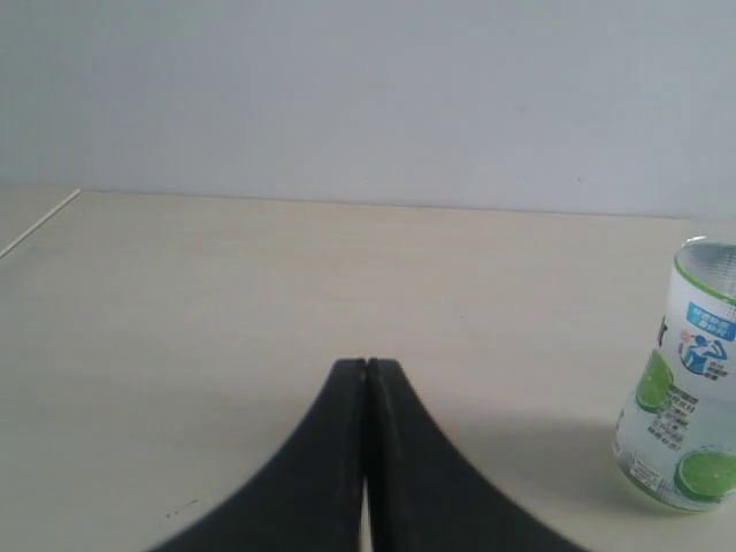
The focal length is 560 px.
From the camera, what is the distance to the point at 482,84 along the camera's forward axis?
61.5 centimetres

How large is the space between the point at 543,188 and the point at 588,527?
0.432 meters

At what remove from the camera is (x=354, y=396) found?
0.097m

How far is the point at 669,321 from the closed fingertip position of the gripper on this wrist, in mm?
253

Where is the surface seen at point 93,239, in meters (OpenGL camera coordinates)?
(-0.290, 0.011, -0.609)

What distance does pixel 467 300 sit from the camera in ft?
1.698

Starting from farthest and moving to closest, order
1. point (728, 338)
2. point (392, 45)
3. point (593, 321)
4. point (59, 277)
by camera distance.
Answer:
point (392, 45), point (59, 277), point (593, 321), point (728, 338)

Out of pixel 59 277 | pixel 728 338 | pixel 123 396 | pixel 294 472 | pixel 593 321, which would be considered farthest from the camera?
pixel 59 277

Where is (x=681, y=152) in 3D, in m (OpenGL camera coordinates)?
(0.355, 0.110, -0.643)

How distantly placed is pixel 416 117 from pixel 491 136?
0.288 feet

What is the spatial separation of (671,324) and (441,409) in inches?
6.24

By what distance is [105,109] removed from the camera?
2.178 ft

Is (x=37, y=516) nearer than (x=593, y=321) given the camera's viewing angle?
Yes

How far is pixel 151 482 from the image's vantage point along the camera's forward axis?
34.0 cm

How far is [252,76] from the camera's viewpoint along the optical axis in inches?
24.76

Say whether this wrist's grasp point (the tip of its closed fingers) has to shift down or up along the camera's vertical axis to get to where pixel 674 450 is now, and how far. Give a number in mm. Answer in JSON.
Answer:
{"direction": "down", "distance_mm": 79}

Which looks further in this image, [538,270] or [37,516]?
[538,270]

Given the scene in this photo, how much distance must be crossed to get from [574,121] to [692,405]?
40.2 centimetres

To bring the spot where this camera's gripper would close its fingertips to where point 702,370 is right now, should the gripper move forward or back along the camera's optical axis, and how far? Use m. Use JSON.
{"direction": "forward", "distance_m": 0.177}

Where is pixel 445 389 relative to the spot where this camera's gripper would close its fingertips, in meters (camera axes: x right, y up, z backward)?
(0.057, -0.069, -0.294)

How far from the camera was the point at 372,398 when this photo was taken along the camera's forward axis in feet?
0.319

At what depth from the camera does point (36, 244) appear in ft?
1.956

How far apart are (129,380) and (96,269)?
18.0 centimetres

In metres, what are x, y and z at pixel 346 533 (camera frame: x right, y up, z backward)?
(-0.002, -0.030, -0.061)

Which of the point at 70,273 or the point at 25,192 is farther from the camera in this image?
the point at 25,192

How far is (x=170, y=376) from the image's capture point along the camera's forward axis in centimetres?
42.1

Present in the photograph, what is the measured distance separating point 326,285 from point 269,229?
13.8 cm
